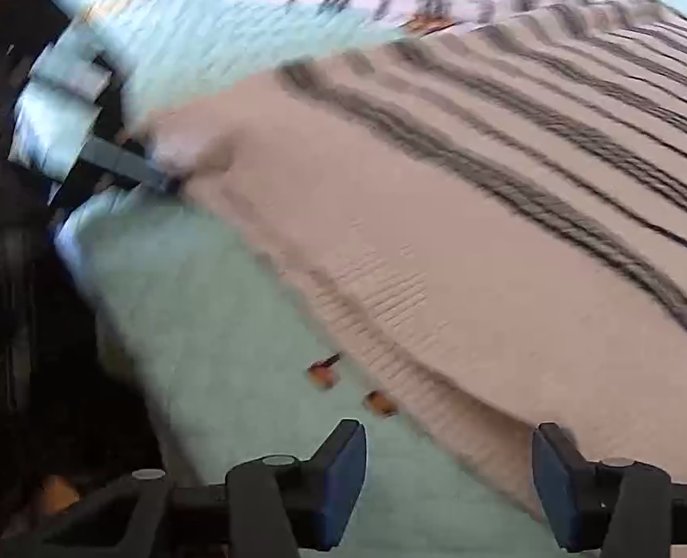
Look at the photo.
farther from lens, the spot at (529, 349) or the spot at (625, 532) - The spot at (529, 349)
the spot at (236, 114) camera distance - 0.341 meters
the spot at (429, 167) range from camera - 0.290 meters
